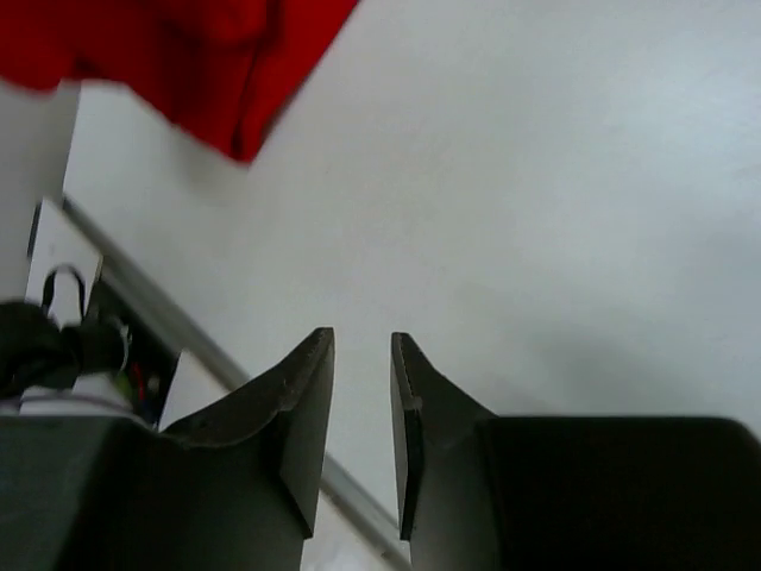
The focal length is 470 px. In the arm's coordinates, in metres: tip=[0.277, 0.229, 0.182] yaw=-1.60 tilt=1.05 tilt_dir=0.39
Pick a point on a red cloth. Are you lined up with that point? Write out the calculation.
Red cloth: at (218, 64)
Going straight down, the gripper lands at: (528, 328)
Error right in the image ≈ -0.273 m
Error up in the image ≈ 0.232 m
Image right, in the arm's axes = (cos(yaw), sin(yaw)) = (cos(-1.60), sin(-1.60)) = (-0.029, -1.000)
Image up, in the arm's axes = (-sin(yaw), cos(yaw)) = (1.000, -0.029)
Move = error right × image right + error up × image up = -0.273 × (-0.029, -1.000) + 0.232 × (1.000, -0.029) = (0.240, 0.266) m
New position = tip + move = (0.277, 0.229) + (0.240, 0.266) = (0.517, 0.495) m
Length of the move = √(0.240² + 0.266²) = 0.358 m
Lined up (within 0.02 m)? 0.358 ≥ 0.02, so no
